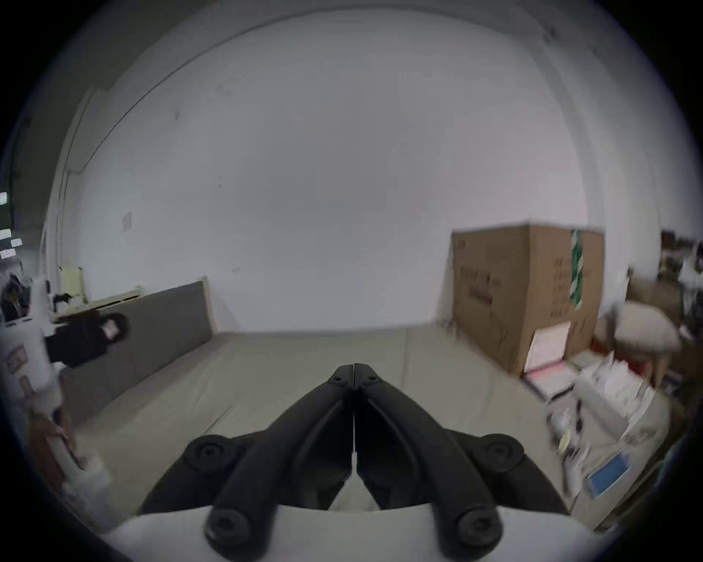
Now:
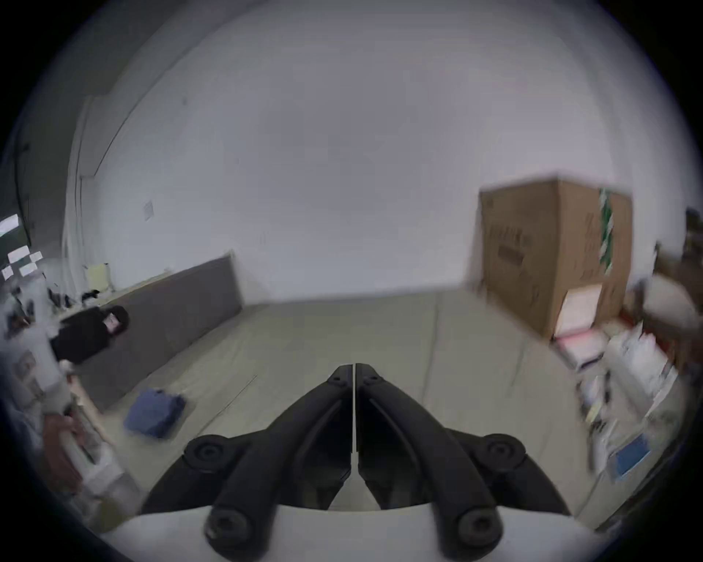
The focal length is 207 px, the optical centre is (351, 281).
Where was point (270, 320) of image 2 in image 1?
[240, 351]
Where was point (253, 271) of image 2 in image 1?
[226, 300]
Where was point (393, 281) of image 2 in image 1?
[365, 319]
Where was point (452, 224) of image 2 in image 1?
[424, 264]
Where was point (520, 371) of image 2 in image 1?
[489, 408]
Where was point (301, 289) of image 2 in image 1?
[272, 322]
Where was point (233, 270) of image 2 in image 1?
[205, 297]
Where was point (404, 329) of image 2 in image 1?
[374, 368]
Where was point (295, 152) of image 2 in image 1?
[276, 184]
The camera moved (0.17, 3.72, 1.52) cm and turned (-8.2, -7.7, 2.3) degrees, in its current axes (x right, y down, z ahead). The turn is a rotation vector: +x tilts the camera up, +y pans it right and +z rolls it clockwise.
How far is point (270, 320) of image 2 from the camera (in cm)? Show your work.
Same point in image 1: (240, 351)
Lens distortion: too large to triangulate
Depth ≈ 106.0 cm
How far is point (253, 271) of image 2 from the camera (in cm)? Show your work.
Same point in image 1: (226, 300)
Lens distortion: too large to triangulate
Depth ≈ 125.3 cm
